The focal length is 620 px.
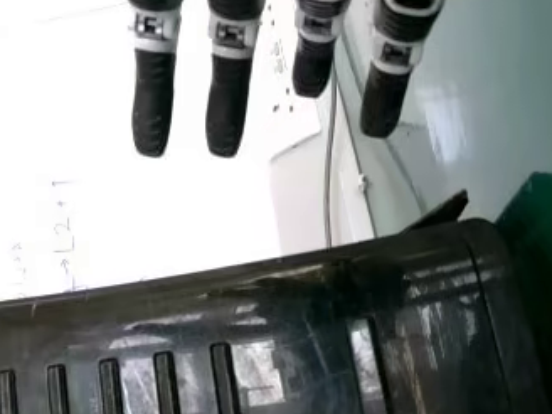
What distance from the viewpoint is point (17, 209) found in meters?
0.782

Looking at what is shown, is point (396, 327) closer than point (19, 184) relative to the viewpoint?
Yes

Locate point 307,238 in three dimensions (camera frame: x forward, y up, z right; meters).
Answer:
(0.681, -0.035, 0.034)

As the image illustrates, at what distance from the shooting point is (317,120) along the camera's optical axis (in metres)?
0.656

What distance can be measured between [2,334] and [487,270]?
6.37 inches

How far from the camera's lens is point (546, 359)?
0.604 ft

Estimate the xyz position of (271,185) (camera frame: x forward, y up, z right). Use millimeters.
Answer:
(718, 24, -5)

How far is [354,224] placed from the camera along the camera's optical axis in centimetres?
64.0

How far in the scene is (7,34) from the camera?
2.971 feet

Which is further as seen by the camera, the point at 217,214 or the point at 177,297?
the point at 217,214

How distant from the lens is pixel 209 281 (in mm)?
206

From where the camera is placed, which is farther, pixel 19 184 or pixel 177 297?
pixel 19 184

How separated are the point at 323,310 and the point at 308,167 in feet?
1.584

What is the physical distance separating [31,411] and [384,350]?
0.374 ft

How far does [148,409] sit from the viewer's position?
0.188m

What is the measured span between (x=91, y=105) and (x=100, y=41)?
4.46 inches

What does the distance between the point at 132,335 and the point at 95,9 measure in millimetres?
846

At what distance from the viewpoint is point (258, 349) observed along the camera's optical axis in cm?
19.4

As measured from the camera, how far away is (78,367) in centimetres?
19.3

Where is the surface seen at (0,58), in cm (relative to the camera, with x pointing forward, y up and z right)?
(89.0, 22.2, -43.5)

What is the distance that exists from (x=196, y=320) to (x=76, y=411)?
0.049 meters
